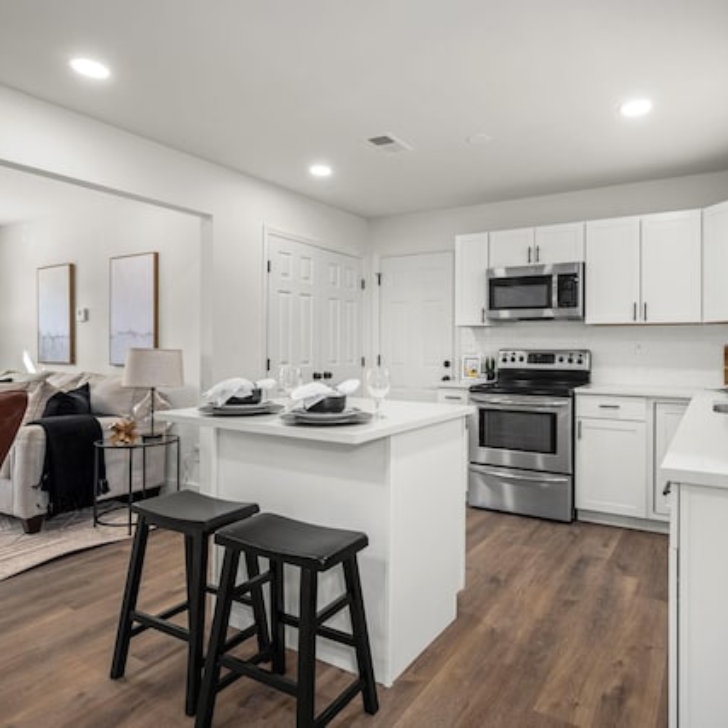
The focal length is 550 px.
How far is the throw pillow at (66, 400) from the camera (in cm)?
393.9
